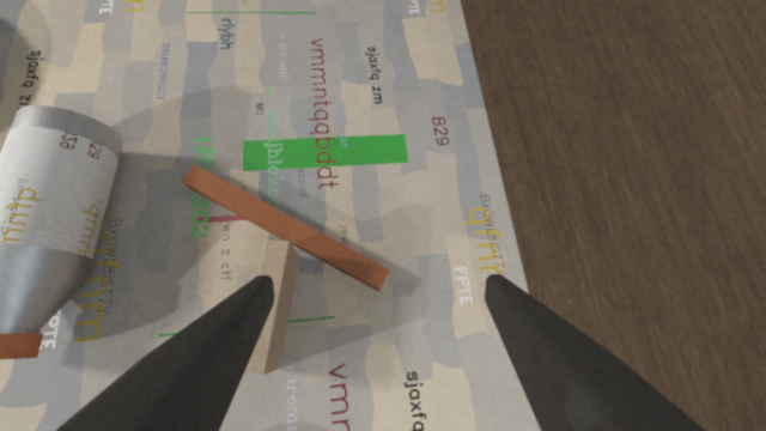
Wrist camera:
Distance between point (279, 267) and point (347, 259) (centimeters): 5 centimeters
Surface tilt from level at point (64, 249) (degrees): 65°
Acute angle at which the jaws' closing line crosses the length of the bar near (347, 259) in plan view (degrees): 28°
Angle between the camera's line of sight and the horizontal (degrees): 70°
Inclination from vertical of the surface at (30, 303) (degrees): 31°
